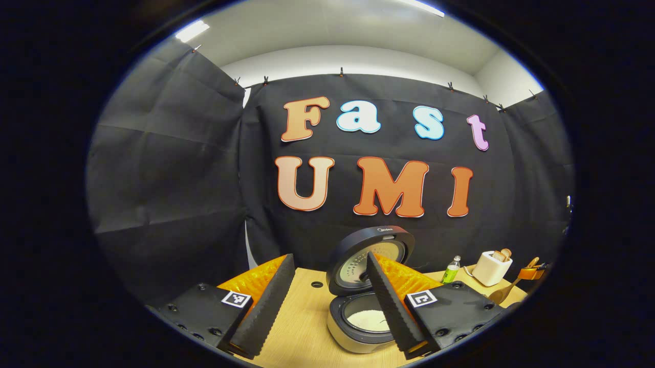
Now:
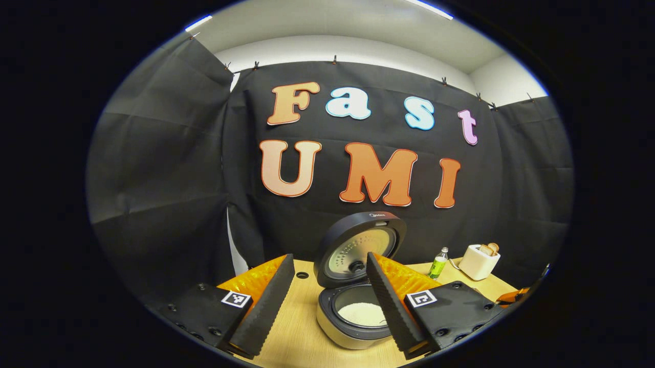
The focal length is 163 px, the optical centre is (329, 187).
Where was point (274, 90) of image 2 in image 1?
[286, 106]
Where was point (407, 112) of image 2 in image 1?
[416, 123]
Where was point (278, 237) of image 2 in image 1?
[294, 249]
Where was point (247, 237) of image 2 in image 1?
[265, 250]
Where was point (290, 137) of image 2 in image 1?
[304, 153]
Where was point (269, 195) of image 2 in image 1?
[286, 209]
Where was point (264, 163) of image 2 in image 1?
[280, 179]
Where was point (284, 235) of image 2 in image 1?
[301, 247]
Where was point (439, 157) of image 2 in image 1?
[451, 166]
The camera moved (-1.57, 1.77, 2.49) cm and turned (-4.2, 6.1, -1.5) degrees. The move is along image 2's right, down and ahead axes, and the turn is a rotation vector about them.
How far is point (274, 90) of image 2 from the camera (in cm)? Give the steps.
Same point in image 1: (286, 106)
Lens distortion: too large to triangulate
Estimated depth ≈ 74.4 cm
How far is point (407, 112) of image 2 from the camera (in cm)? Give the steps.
Same point in image 1: (416, 123)
Lens distortion: too large to triangulate
Estimated depth ≈ 68.2 cm
